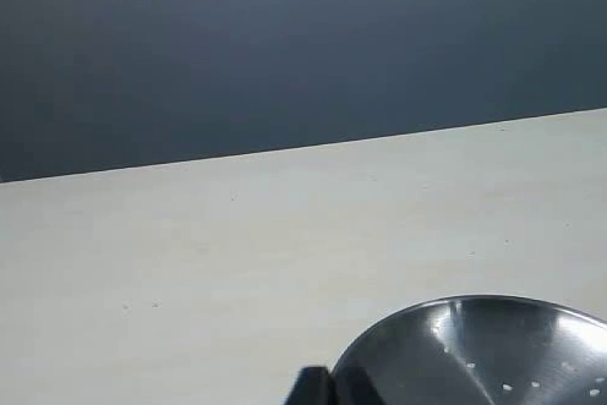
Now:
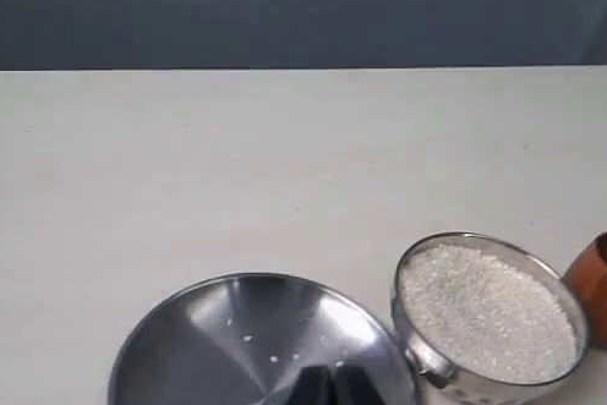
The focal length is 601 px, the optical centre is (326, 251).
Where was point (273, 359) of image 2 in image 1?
[506, 387]
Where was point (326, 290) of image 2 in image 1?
[559, 309]
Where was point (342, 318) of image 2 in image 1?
[585, 340]
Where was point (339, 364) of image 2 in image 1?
[595, 391]
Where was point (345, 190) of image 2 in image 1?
[557, 220]
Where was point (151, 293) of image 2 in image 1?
[357, 326]
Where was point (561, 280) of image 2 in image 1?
out of view
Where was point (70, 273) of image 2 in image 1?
[275, 312]
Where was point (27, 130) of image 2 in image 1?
[229, 201]
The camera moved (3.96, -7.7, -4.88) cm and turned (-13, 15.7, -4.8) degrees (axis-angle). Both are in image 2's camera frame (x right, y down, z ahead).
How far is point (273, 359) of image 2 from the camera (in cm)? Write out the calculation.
Same point in image 1: (506, 387)
Lens distortion: small
Without the rotation = (506, 387) rotated by (13, -15.7, 4.8) degrees = (328, 252)
Disparity in y = 252 - 359 = -107 px
Pixels from centre = 252 - 251 = 1 px
Depth = (focal length * move down - pixels from centre * move ahead) / disparity = (601 * (-7.7) - 1 * (-4.88)) / (-107) = (-4627.7 - (-4.88)) / (-107) = -4622.82 / (-107) = 43.2 cm
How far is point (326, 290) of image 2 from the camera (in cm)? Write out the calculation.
Same point in image 1: (559, 309)
Lens distortion: small
Without the rotation = (559, 309) rotated by (13, -15.7, 4.8) degrees = (384, 183)
Disparity in y = 183 - 290 = -107 px
Pixels from centre = 183 - 251 = -68 px
Depth = (focal length * move down - pixels from centre * move ahead) / disparity = (601 * (-7.7) - (-68) * (-4.88)) / (-107) = (-4627.7 - 331.84) / (-107) = -4959.54 / (-107) = 46.4 cm
